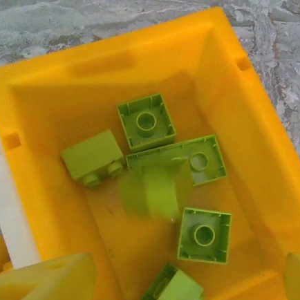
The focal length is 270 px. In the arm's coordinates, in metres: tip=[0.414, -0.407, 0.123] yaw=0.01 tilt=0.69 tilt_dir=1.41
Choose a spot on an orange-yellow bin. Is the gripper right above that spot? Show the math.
Orange-yellow bin: pixel (251, 117)
Going straight down, the gripper lands at: (170, 249)
Offset right in the image ≈ 0.036 m
Offset up in the image ≈ 0.068 m
Image right, in the arm's axes = (cos(yaw), sin(yaw)) = (cos(0.01), sin(0.01)) = (1.000, 0.010)
Image up, in the arm's axes = (-sin(yaw), cos(yaw)) = (-0.010, 1.000)
Move = offset right × image right + offset up × image up = 0.036 × (1.000, 0.010) + 0.068 × (-0.010, 1.000) = (0.035, 0.068) m
Target = tip + move = (0.414, -0.407) + (0.035, 0.068) = (0.449, -0.339) m
Length of the move = √(0.035² + 0.068²) = 0.076 m
Lined up (within 0.02 m)? 0.076 ≥ 0.02, so no
